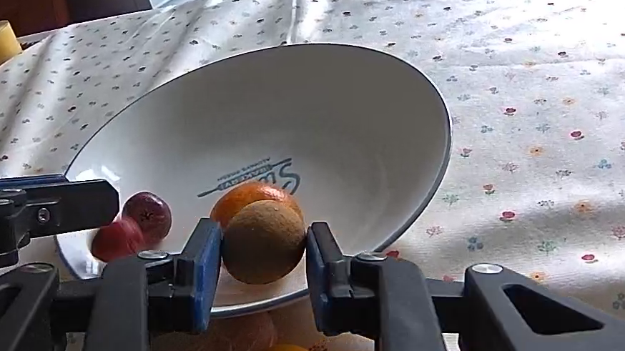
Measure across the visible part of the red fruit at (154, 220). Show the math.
Physical span ≈ 2.6 cm
Edges: (133, 196), (167, 234)
Apparent span = sqrt((167 - 133)^2 + (234 - 196)^2) = 51 px
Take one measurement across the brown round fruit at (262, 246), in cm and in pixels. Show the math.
Physical span ≈ 2.2 cm
Edges: (258, 284), (268, 200)
Apparent span = sqrt((268 - 258)^2 + (284 - 200)^2) = 85 px
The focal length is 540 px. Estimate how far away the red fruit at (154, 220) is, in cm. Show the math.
Depth = focal length * physical span / apparent span = 540 * 2.6 / 51 = 27.5 cm
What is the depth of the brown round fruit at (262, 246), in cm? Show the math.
Depth = focal length * physical span / apparent span = 540 * 2.2 / 85 = 14.0 cm
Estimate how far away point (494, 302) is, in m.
0.075
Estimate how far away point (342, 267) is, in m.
0.105
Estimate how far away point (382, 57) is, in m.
0.306
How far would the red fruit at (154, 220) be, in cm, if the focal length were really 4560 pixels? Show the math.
Depth = focal length * physical span / apparent span = 4560 * 2.6 / 51 = 232.5 cm
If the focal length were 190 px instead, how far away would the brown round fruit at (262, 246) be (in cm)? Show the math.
Depth = focal length * physical span / apparent span = 190 * 2.2 / 85 = 4.9 cm
